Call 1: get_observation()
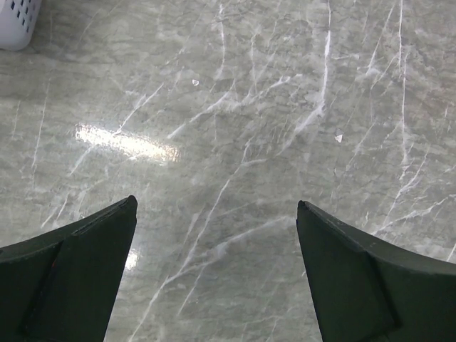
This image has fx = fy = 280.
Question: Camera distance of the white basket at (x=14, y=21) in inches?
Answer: approx. 8.7 inches

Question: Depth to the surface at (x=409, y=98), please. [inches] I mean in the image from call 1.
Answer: approx. 13.6 inches

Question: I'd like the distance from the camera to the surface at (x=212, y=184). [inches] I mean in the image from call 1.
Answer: approx. 11.7 inches

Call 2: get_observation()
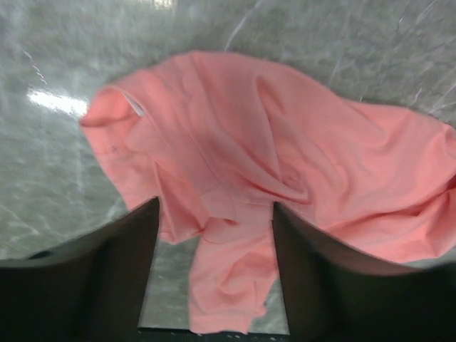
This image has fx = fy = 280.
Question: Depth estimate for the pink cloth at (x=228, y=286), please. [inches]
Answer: approx. 11.3 inches

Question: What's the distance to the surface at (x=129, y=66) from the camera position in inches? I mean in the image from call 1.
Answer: approx. 11.2 inches

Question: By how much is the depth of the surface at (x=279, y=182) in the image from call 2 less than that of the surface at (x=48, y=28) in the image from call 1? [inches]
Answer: 1.8 inches

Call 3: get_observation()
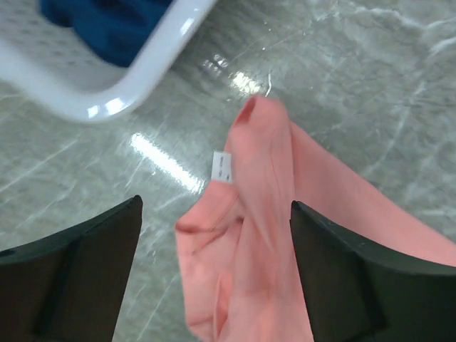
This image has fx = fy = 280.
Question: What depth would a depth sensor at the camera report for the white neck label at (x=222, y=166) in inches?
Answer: approx. 9.4 inches

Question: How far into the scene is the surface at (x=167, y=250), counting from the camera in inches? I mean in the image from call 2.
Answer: approx. 11.0 inches

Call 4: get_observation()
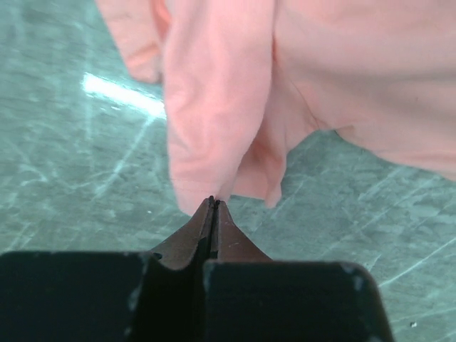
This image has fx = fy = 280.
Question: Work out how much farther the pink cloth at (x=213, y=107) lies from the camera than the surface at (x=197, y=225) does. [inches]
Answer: approx. 2.8 inches

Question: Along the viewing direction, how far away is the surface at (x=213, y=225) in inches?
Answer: approx. 4.3 inches

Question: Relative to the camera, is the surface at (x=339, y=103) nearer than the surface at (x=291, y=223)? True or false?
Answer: true

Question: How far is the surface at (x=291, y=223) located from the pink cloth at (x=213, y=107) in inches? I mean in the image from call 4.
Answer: approx. 5.4 inches

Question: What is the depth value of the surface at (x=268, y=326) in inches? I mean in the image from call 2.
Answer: approx. 14.3 inches

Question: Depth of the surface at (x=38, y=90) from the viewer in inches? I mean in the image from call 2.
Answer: approx. 7.7 inches

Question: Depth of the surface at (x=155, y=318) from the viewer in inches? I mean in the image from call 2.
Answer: approx. 12.6 inches

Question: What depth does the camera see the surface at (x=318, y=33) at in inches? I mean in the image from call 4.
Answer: approx. 6.6 inches

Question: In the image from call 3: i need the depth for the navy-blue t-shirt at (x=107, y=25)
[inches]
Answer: approx. 6.1 inches

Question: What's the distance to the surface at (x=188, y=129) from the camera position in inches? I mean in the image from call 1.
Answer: approx. 11.6 inches

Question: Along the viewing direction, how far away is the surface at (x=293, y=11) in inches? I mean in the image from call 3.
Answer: approx. 8.1 inches

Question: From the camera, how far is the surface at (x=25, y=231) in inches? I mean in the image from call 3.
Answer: approx. 10.9 inches

